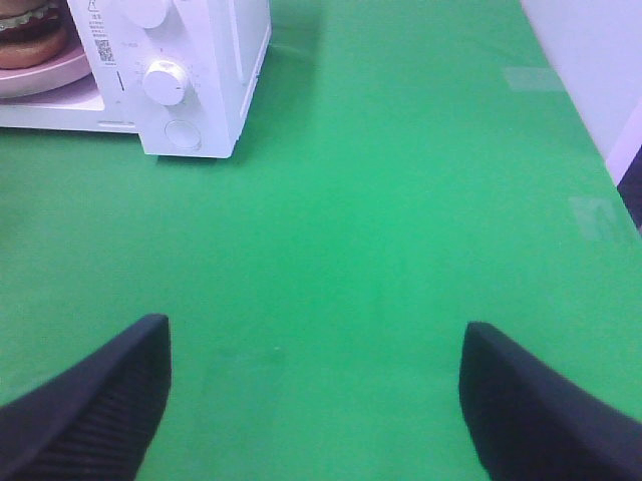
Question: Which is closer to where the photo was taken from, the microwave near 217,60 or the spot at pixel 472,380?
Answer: The spot at pixel 472,380 is the nearer one.

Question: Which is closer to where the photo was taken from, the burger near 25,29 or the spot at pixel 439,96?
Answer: The burger near 25,29 is the nearer one.

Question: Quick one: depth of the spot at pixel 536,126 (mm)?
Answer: Looks like 580 millimeters.

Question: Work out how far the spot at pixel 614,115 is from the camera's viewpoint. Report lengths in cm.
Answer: Estimated at 54.5 centimeters.

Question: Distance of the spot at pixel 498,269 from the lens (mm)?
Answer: About 441 millimeters.

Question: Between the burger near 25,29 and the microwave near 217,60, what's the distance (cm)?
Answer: Close to 19.0 centimeters.

